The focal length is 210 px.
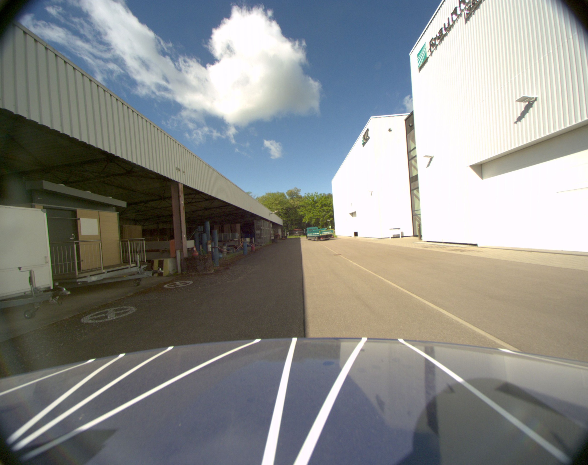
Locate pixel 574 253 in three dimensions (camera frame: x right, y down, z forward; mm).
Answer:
(10241, 686, 7582)

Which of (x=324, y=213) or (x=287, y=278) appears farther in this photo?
(x=324, y=213)

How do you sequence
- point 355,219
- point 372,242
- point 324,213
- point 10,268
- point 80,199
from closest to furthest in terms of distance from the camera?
point 10,268
point 80,199
point 372,242
point 355,219
point 324,213

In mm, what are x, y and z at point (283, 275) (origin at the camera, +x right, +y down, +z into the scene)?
(-465, 1615, 8206)

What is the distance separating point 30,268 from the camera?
4.62 metres

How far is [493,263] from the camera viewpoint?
25.0ft

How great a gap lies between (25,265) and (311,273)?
7.64 m

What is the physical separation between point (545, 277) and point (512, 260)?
2.75m

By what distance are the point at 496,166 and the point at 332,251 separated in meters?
11.1

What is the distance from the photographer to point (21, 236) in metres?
4.52

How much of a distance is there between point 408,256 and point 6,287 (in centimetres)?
1375

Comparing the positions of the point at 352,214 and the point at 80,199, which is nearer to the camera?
the point at 80,199

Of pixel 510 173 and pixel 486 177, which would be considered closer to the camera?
pixel 510 173

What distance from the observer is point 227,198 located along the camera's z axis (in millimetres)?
14537

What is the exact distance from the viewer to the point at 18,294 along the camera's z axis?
4.41 metres

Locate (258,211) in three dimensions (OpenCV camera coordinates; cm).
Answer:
(-445, -282, 2509)

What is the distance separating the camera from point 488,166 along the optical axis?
10718mm

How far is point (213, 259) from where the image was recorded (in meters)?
10.2

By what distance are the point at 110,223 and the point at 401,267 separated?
37.4 ft

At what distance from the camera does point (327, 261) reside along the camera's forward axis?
1159cm

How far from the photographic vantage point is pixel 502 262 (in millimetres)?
7588

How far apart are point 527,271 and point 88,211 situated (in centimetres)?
1410

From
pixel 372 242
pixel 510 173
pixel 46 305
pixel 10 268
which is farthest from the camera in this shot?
pixel 372 242
